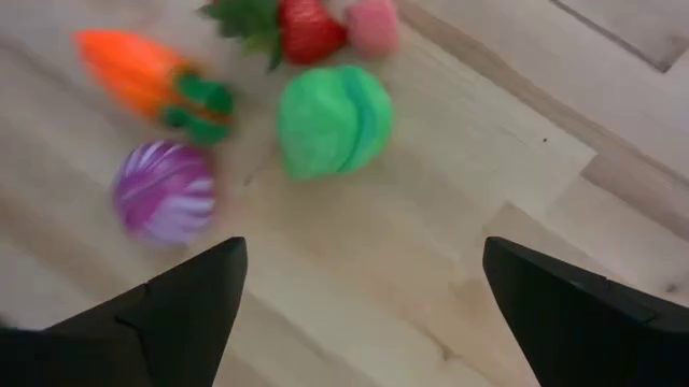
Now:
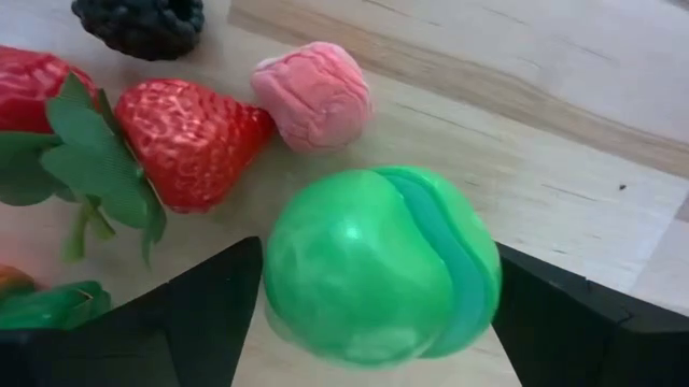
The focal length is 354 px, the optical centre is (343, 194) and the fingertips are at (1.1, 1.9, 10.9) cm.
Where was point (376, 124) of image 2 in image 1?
[402, 55]
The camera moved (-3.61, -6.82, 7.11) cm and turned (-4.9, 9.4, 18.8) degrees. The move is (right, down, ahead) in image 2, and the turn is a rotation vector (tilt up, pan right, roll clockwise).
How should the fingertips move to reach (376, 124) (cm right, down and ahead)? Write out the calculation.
In image 1: (402, 55)
Lens distortion: small
Without the rotation = (402, 55) rotated by (4.9, -9.4, -18.8) degrees = (291, 17)
Parallax in y = 17 - 124 = -107 px
Pixels from centre = 17 - 194 = -177 px
Depth = (focal length * move down - pixels from centre * move ahead) / parallax = (354 * (-6.82) - (-177) * 7.11) / (-107) = (-2414.28 - (-1258.47)) / (-107) = -1155.81 / (-107) = 10.8 cm
Right of the camera = (x - centre x) * depth / focal length = (376 - 343) * 10.8 / 354 = 1.0 cm
Down from the camera = (y - centre y) * depth / focal length = (124 - 194) * 10.8 / 354 = -2.1 cm
From the fingertips = (right, down, depth) - fingertips = (1.0, -2.1, 10.8) - (1.1, 1.9, 10.9) = (-0.1, -4.0, -0.1) cm
Is that point where the fingertips would close? no
